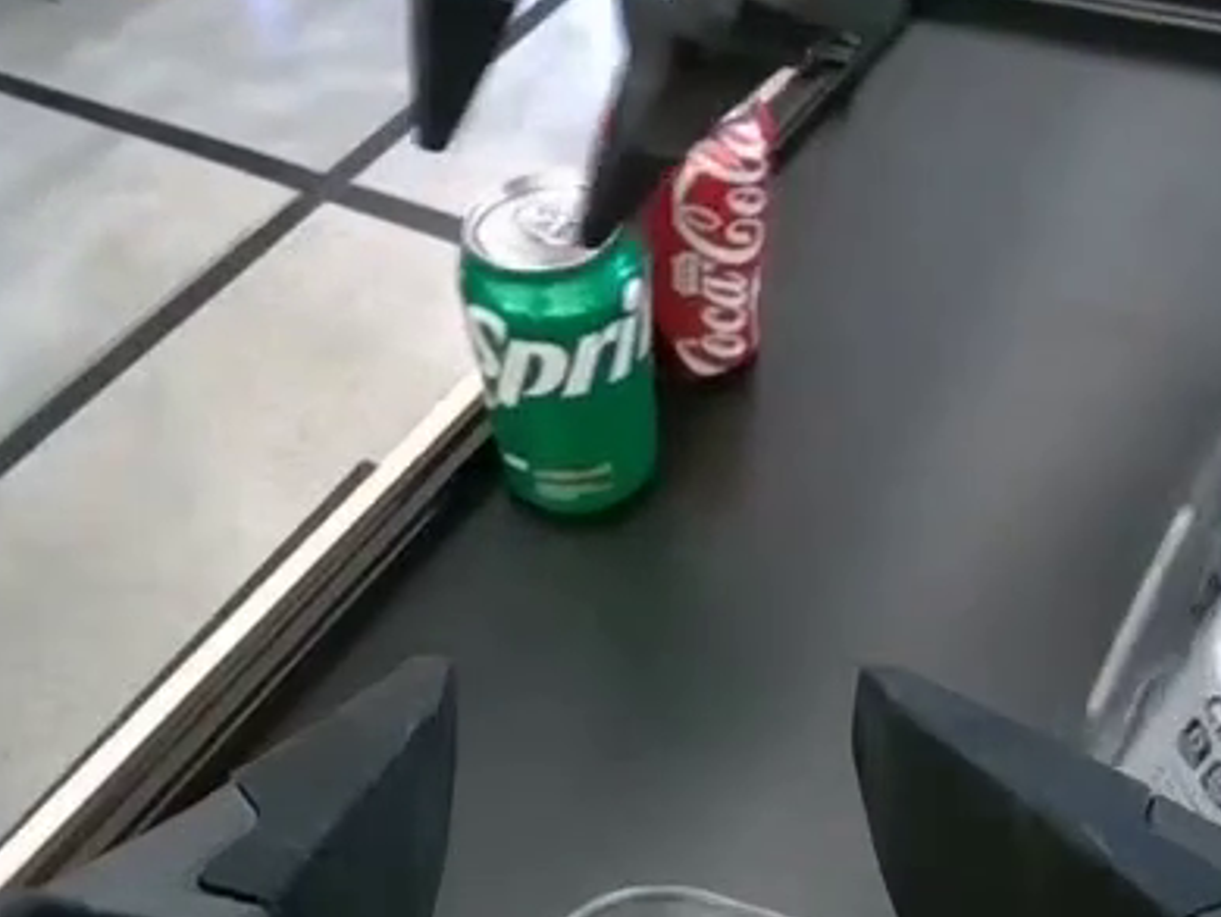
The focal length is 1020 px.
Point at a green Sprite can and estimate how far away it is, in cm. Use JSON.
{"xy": [561, 348], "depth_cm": 35.6}
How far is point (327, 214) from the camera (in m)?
2.18
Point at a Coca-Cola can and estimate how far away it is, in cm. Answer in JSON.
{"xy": [724, 223], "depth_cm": 40.6}
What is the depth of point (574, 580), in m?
0.42
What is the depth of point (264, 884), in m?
0.06
